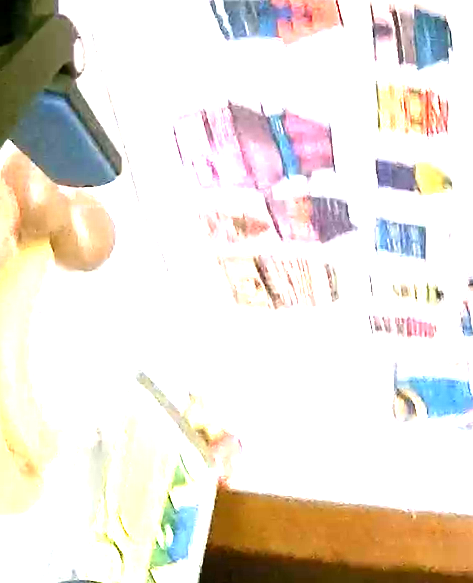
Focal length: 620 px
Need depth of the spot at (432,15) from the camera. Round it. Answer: Approximately 32 centimetres.
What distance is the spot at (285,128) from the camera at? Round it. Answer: That's 41 centimetres.
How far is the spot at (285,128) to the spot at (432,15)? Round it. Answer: Estimated: 13 centimetres.
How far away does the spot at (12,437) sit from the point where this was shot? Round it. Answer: Somewhere near 35 centimetres.
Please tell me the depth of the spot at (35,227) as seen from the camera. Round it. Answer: Roughly 35 centimetres from the viewpoint.
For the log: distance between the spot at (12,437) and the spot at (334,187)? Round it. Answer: 27 centimetres or so.
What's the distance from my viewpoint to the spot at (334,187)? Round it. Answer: I'd say 43 centimetres.
